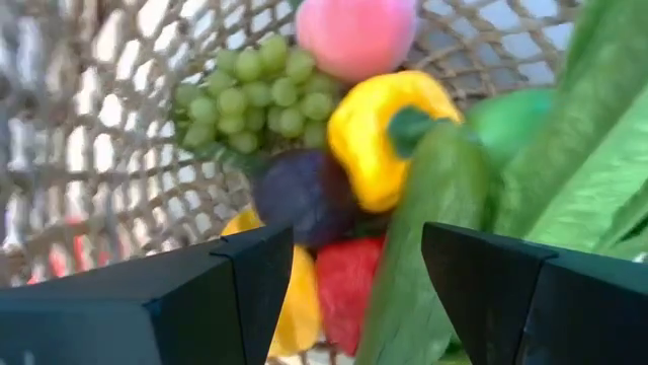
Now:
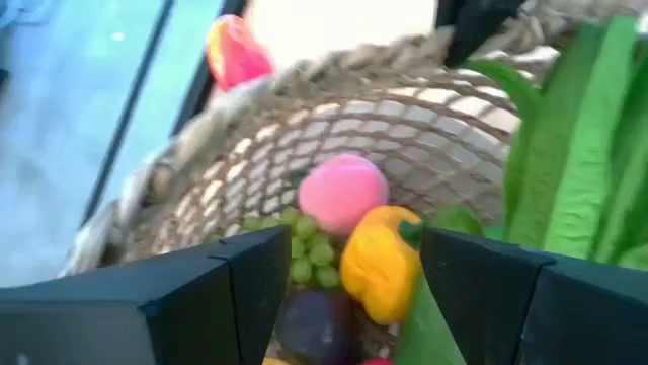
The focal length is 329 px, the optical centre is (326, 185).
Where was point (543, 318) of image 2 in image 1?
on the gripper
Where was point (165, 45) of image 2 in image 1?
out of view
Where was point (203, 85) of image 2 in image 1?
out of view
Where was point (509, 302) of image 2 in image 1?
on the gripper
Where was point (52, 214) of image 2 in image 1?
out of view
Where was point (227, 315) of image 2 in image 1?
on the gripper
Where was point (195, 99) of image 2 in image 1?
out of view
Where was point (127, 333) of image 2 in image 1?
on the gripper
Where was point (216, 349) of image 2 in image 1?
on the gripper
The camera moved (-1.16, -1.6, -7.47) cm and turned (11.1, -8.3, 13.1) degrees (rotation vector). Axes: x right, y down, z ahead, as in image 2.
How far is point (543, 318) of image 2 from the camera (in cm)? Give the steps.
Match in image 1: it moves with the camera, so can't triangulate
Estimated depth ≈ 6.7 cm
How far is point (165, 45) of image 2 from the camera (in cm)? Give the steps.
Match in image 1: out of view, so can't triangulate
Estimated depth ≈ 154.2 cm
